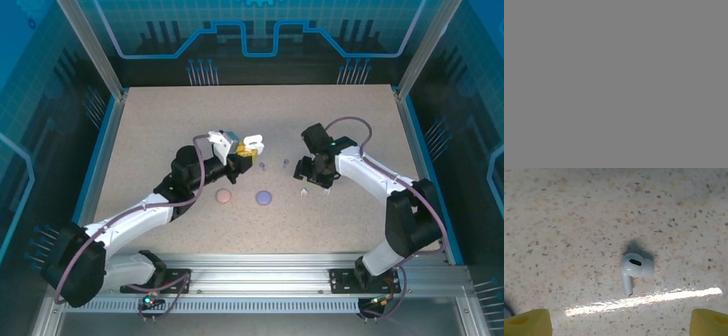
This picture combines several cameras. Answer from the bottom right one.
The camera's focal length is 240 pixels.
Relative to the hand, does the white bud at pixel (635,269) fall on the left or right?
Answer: right
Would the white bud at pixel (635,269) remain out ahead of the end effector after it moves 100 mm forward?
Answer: no
